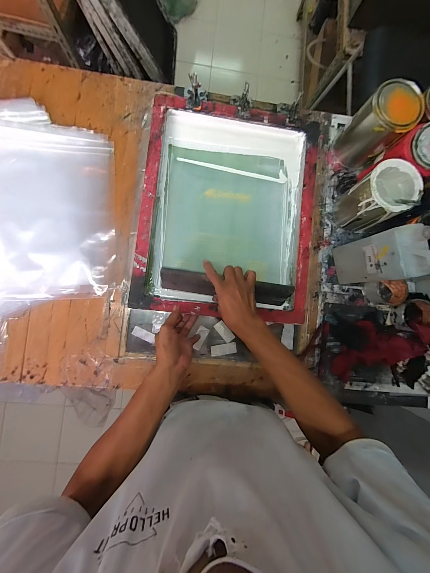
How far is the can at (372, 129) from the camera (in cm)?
54.9
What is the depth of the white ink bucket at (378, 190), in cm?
54.1
